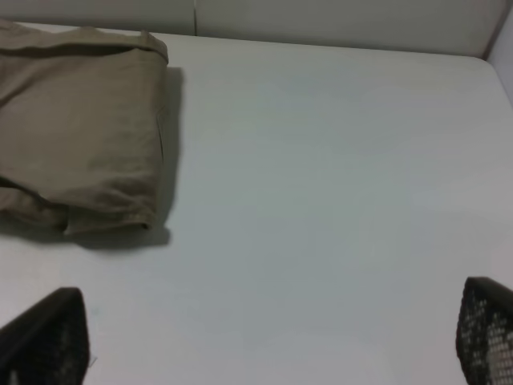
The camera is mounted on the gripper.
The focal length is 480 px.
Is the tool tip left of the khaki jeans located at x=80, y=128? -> No.
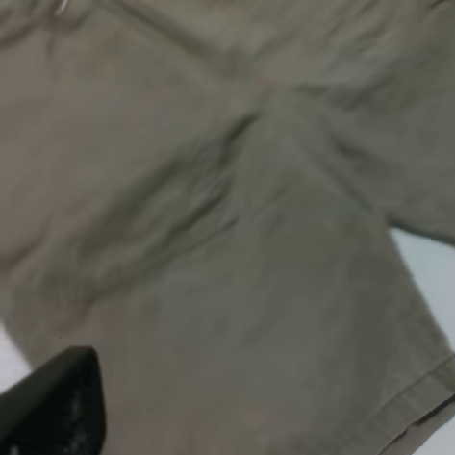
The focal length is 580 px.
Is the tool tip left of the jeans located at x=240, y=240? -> No.
